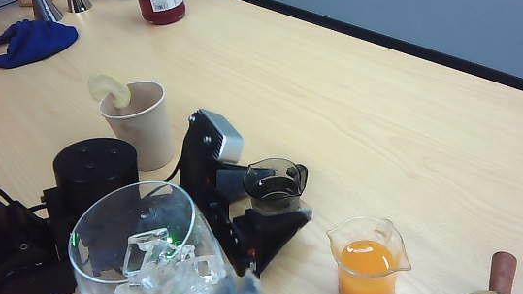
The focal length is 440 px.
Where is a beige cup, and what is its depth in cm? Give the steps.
Position in the image: (141, 123)
Edge pixels: (131, 98), (171, 158)
Size in pixels = √((171 - 131)² + (158 - 98)²) = 72 px
Physical size ≈ 8.9 cm
Distance from the camera = focal length × physical size / size in pixels = 440 × 8.9 / 72 = 54.4 cm
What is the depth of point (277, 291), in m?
0.408
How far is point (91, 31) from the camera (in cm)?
90.8
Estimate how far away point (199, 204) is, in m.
0.406
